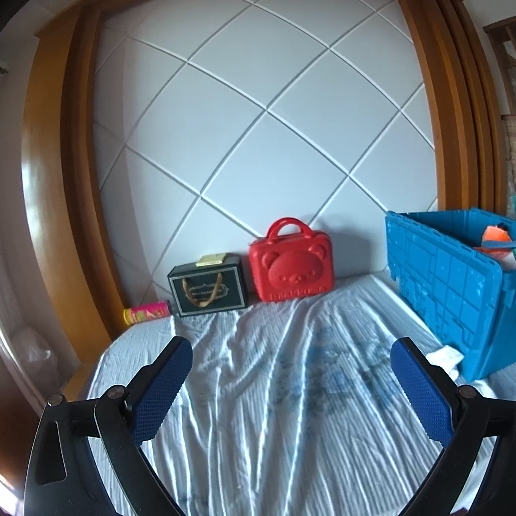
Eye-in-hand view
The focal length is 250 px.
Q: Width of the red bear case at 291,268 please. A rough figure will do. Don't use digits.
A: eleven inches
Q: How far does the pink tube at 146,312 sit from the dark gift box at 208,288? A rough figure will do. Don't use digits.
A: eleven inches
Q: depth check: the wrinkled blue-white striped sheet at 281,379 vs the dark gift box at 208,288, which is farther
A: the dark gift box
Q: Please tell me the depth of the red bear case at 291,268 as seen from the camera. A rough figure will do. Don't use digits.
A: thirty-three inches
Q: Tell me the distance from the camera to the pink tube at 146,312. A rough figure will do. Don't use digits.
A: thirty-three inches
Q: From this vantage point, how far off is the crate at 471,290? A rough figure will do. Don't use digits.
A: fourteen inches
